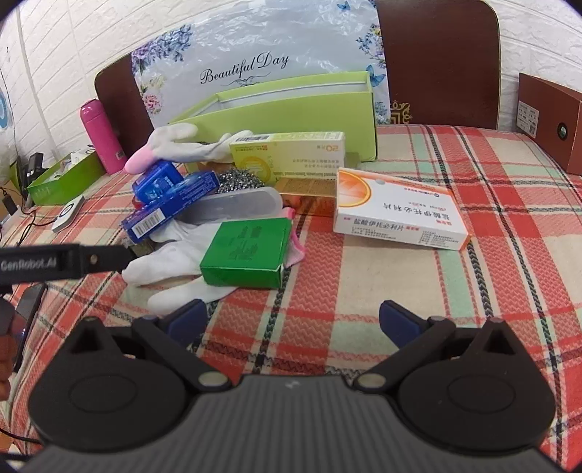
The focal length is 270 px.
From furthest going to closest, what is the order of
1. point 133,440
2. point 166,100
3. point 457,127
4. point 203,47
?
point 166,100, point 203,47, point 457,127, point 133,440

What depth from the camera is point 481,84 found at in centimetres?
31.2

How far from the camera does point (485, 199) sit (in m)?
0.227

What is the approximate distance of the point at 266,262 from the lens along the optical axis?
18.6 centimetres

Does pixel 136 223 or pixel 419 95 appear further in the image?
pixel 419 95

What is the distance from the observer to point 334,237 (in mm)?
232

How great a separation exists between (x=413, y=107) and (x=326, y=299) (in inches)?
14.49

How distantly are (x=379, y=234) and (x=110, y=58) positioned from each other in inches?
26.70

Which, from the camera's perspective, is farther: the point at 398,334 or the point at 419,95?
the point at 419,95

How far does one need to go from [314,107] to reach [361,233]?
163mm

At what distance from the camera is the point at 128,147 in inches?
22.17

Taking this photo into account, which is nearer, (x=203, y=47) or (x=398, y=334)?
(x=398, y=334)

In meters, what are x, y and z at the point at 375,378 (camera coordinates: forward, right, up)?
(0.057, 0.020, -0.035)

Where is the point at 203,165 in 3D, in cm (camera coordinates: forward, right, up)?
(32.3, -11.1, 8.8)

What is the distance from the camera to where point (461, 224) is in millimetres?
187

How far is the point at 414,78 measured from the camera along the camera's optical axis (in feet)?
1.138

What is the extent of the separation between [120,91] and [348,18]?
50.1 centimetres

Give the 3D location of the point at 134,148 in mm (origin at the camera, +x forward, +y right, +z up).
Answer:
(561, -386, 213)

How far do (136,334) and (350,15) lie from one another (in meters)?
0.455

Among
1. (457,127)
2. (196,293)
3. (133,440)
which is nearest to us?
(133,440)

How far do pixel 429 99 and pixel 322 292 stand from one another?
0.375 metres

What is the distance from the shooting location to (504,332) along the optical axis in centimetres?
6.6

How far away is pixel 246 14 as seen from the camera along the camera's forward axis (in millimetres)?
328
